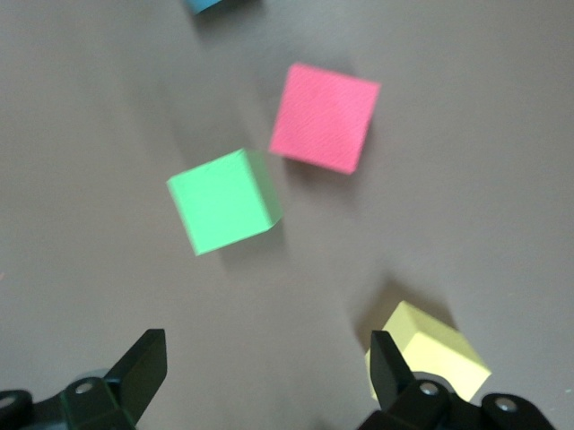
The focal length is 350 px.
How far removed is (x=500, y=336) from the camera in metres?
0.302

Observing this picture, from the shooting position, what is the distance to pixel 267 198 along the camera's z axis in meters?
0.268

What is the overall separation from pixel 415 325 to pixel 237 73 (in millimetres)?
251

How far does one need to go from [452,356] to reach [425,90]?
0.205m

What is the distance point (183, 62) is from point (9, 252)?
0.260 m

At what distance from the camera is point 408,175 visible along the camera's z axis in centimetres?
29.2

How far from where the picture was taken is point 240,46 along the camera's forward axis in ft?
0.960

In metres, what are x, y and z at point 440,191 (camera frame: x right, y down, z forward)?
(0.126, -0.023, 0.290)

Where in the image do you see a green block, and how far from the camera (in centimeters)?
(224,200), 24.9 centimeters

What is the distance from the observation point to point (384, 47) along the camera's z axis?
0.916ft

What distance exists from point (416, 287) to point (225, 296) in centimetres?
17.4

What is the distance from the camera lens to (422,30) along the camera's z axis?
27.4 centimetres

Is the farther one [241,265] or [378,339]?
[241,265]

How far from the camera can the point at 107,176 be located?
0.324 metres

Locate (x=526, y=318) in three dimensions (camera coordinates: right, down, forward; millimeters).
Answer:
(204, 86, 297)

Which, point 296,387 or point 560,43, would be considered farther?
point 296,387

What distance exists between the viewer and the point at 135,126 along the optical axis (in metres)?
0.314

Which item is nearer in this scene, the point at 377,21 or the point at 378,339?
the point at 378,339
